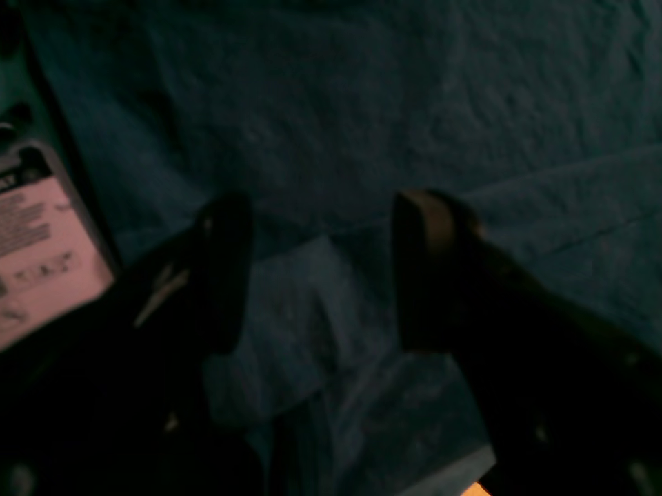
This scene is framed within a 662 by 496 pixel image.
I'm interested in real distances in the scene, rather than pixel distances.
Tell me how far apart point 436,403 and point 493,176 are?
0.136 m

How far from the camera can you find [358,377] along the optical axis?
0.192 m

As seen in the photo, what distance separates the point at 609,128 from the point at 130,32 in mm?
291

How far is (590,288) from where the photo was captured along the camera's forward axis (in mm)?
241

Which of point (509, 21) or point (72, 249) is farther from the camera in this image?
point (509, 21)

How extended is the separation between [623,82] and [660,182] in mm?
76

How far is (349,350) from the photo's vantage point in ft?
0.621

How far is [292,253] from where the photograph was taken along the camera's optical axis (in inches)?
7.34

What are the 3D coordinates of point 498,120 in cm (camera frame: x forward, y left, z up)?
(22.5, -10.1, 7.7)

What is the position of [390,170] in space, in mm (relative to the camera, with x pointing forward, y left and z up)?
(204, -32, 42)

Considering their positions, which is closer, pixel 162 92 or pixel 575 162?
pixel 162 92

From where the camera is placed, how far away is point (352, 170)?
0.650 feet

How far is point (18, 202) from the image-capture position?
0.453 feet

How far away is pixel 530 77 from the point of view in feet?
0.768

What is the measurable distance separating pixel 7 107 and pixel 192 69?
0.249 ft

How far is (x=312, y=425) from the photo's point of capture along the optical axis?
0.590 feet

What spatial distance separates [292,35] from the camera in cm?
19.0

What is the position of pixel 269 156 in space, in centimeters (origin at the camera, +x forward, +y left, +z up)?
(18.3, 3.0, 4.5)

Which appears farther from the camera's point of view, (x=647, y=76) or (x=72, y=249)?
(x=647, y=76)

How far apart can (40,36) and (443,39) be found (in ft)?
0.647

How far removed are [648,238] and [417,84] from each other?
19.8cm
